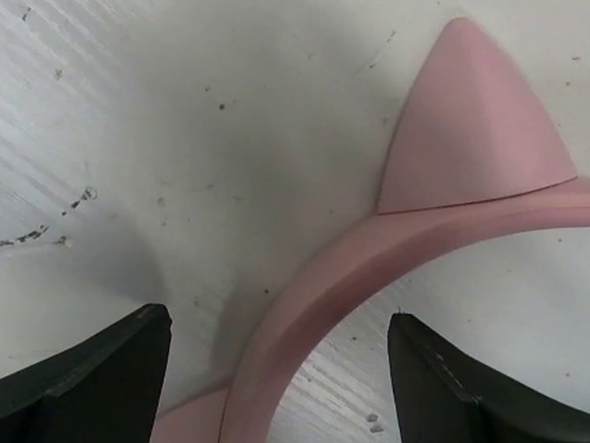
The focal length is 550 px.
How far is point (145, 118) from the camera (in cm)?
13.4
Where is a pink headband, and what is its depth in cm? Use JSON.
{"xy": [481, 170], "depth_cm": 13.1}
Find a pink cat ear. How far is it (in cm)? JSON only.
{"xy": [478, 139], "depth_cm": 13.2}
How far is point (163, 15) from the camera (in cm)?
12.5
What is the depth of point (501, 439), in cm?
6.8
